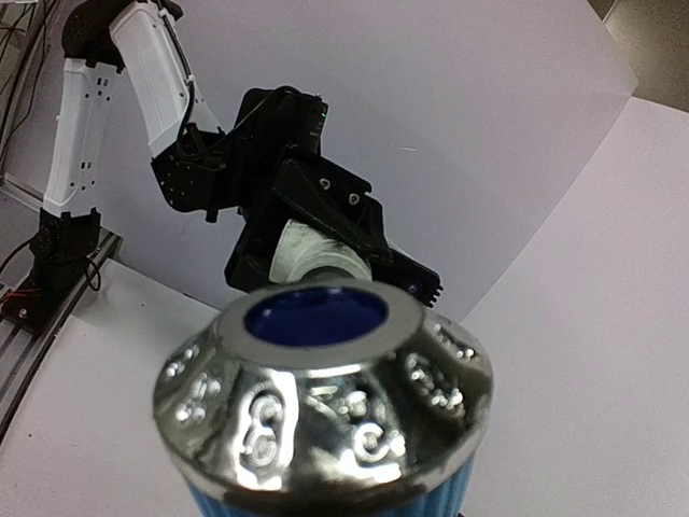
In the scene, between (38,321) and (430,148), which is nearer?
(38,321)

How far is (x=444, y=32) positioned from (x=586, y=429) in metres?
0.723

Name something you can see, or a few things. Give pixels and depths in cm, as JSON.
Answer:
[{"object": "fitting", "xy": [313, 253], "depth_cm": 17.6}]

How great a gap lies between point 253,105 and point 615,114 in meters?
0.840

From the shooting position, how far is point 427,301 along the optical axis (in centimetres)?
26.1

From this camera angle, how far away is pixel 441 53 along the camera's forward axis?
565 millimetres

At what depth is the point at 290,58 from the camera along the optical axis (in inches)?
21.22

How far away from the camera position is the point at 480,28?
1.788 feet

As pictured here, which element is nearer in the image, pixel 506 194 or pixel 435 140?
pixel 435 140

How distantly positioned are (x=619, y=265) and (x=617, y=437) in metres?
0.316

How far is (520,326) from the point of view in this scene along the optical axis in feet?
2.345

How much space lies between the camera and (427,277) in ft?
0.858

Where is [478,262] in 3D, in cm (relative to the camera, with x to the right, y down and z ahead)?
(32.1, 0.7, 80.0)

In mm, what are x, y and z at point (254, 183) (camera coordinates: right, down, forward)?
(-65, -60, 284)

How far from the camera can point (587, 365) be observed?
21.31 inches

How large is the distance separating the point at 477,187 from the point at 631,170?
14.01 inches

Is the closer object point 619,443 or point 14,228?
point 619,443

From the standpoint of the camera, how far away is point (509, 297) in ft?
2.551
